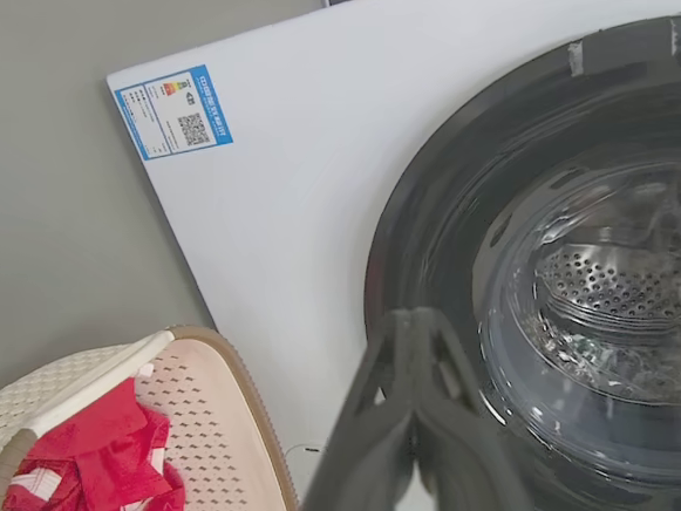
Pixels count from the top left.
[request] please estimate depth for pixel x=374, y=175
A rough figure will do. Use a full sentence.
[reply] Along the camera's viewing axis, pixel x=374, y=175 is 47 centimetres out.
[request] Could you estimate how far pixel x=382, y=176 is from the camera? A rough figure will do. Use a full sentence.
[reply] In camera coordinates, pixel x=382, y=176 has a depth of 46 centimetres.
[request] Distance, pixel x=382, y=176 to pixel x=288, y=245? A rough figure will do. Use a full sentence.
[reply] Going straight from pixel x=382, y=176 to pixel x=288, y=245 covers 12 centimetres.
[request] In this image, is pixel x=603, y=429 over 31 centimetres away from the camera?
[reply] yes
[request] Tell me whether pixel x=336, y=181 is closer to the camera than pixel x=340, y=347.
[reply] yes
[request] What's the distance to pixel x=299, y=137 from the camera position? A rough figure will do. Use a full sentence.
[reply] Pixel x=299, y=137 appears at a camera distance of 48 centimetres.
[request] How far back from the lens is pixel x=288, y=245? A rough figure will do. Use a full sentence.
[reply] Pixel x=288, y=245 lies at roughly 53 centimetres from the camera.
